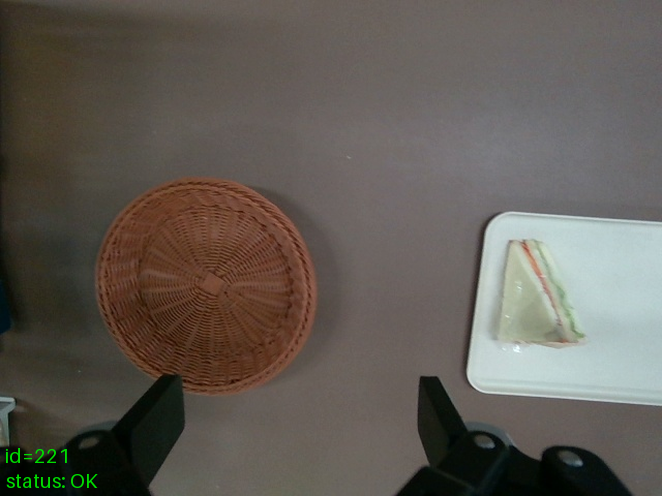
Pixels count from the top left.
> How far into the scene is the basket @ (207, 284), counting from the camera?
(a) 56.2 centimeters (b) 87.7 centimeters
(a)
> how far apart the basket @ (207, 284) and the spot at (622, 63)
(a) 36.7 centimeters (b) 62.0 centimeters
(b)
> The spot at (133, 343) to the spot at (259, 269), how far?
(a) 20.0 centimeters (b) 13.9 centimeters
(a)
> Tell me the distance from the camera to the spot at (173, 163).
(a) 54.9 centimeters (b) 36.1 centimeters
(a)
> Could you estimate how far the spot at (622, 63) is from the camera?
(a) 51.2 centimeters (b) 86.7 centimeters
(a)
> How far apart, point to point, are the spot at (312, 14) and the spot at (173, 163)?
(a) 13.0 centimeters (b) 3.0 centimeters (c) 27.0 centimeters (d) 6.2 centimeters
(c)
